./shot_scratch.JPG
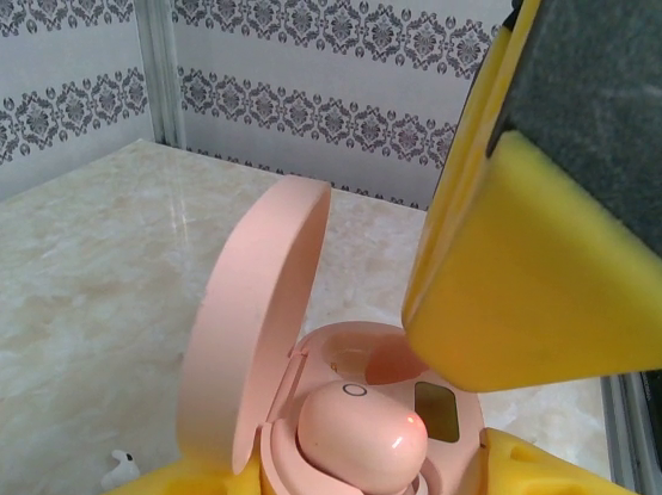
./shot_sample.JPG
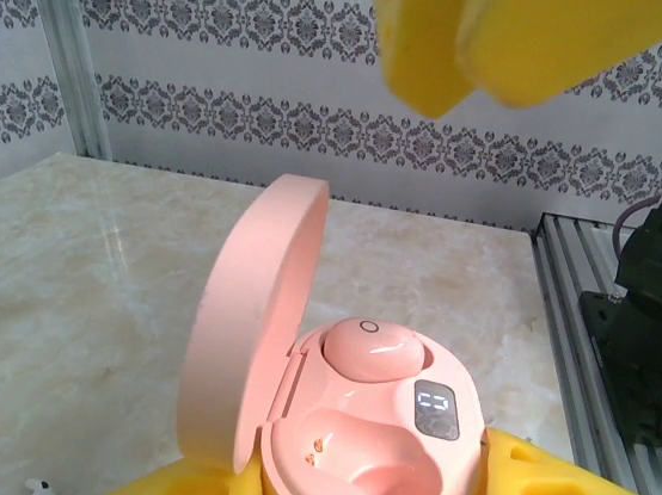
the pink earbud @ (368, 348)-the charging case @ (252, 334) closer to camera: The charging case
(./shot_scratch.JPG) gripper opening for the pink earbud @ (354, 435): 1.4 cm
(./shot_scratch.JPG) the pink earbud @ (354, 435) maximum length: 2.1 cm
